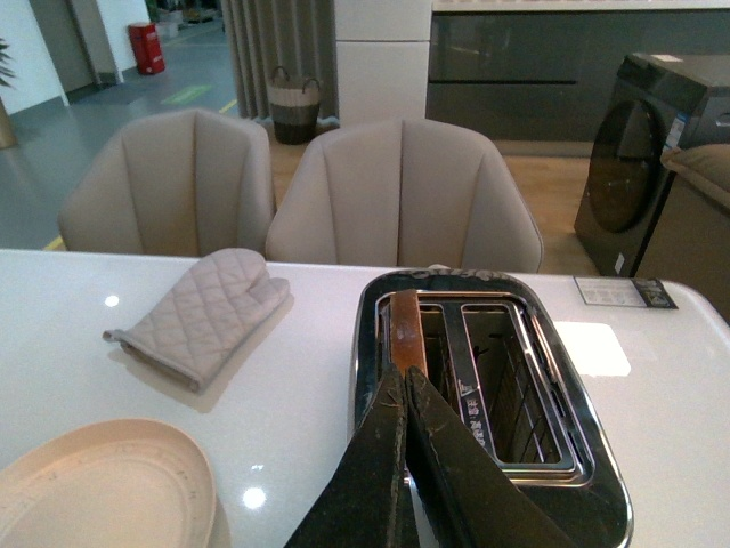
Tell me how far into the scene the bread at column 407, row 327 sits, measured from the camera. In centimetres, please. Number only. 30.7
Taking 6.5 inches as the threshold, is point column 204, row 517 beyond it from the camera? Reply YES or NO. YES.
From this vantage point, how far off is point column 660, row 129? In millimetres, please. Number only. 1658
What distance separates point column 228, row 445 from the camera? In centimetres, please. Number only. 48.1
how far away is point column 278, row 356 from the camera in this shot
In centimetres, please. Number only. 59.4
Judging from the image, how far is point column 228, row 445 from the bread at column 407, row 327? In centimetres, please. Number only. 28.5
